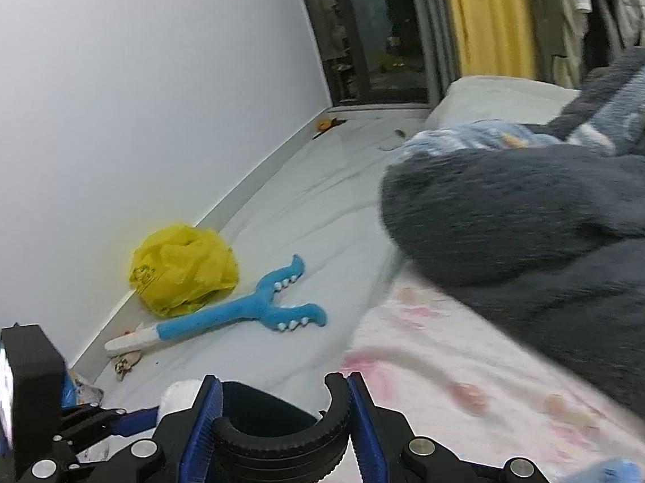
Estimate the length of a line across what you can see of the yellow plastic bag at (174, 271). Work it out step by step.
Physical size ≈ 31.6 cm
Edges: (137, 292), (225, 243)
Size in pixels = √((225 − 137)² + (292 − 243)²) = 101 px
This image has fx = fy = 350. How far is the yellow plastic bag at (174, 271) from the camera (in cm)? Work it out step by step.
Distance = focal length × physical size / size in pixels = 350 × 31.6 / 101 = 109.5 cm
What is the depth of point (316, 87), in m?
1.92
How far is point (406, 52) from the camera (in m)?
1.71
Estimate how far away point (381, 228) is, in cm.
110.8
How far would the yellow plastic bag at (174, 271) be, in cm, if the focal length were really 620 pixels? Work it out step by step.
Distance = focal length × physical size / size in pixels = 620 × 31.6 / 101 = 194.0 cm
